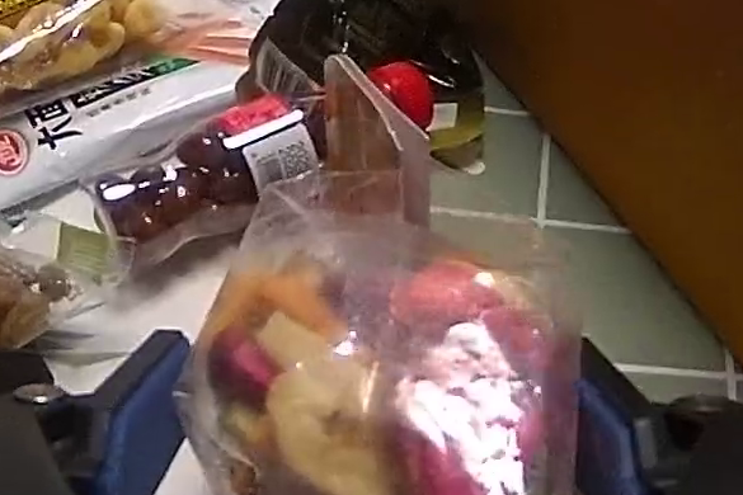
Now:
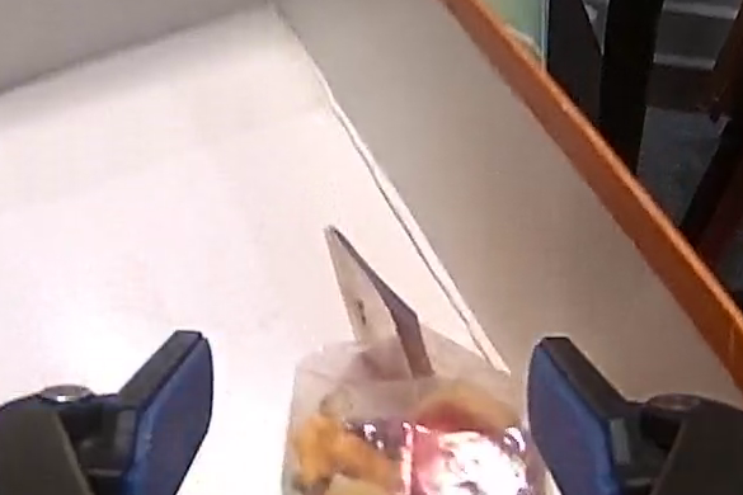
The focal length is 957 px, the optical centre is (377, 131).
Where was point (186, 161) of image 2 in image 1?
out of view
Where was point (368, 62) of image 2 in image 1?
out of view
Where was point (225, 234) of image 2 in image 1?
out of view
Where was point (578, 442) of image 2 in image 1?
on the gripper
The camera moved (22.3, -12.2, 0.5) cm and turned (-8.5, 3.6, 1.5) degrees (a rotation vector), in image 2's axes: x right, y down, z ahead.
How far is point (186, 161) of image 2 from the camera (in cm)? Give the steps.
In image 1: out of view, so can't triangulate
Estimated depth ≈ 34.2 cm
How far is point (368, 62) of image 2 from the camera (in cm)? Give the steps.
In image 1: out of view, so can't triangulate
Estimated depth ≈ 31.1 cm
